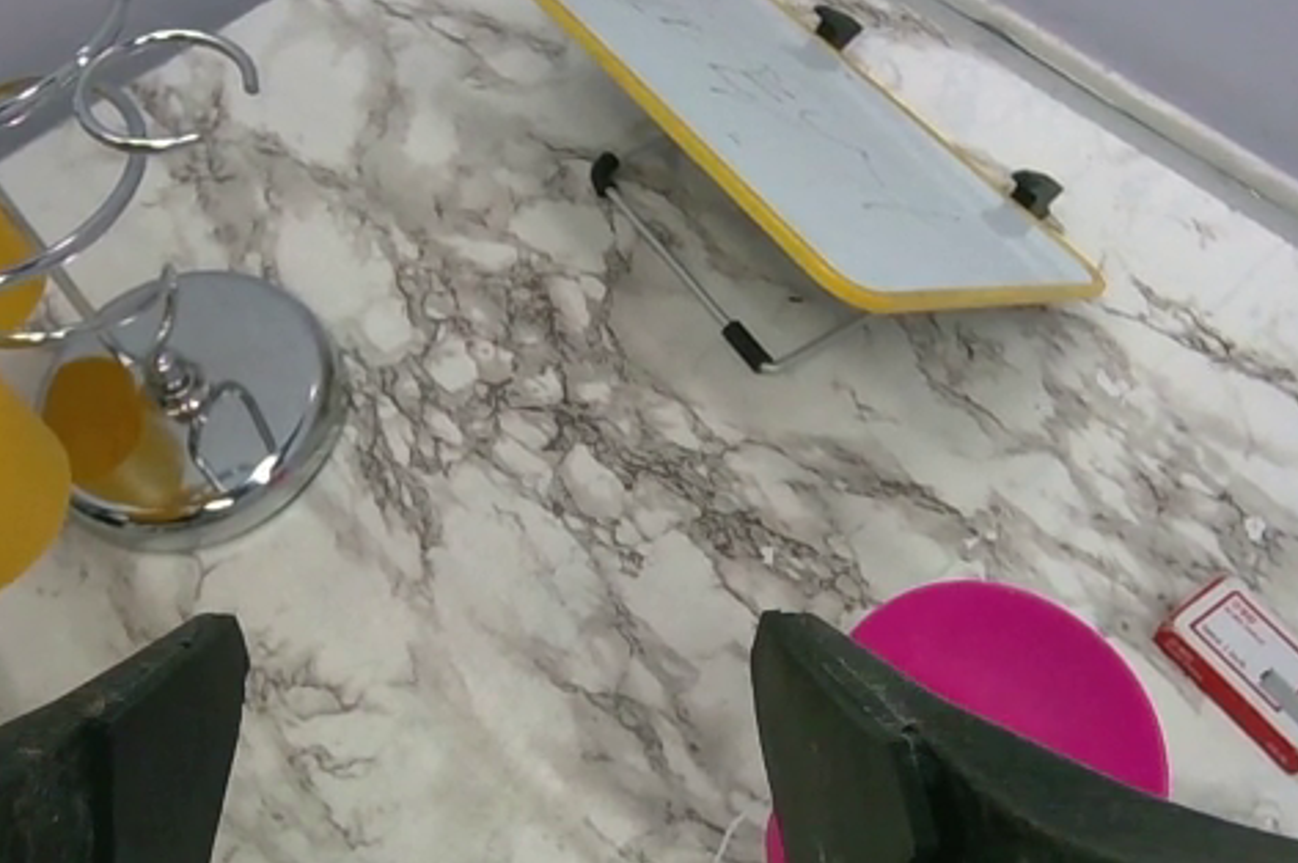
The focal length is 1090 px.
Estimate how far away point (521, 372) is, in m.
0.52
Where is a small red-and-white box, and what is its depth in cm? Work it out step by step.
Position in the image: (1277, 688)
Edge pixels: (1227, 710), (1296, 639)
Span in pixels = √((1296 - 1227)² + (710 - 639)²) = 99 px
True span ≈ 4.0 cm
Depth = focal length · true span / span in pixels = 1090 · 4.0 / 99 = 44.0 cm
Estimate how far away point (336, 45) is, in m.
0.63
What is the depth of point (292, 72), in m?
0.62
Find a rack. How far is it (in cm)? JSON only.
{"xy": [226, 355], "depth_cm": 50.7}
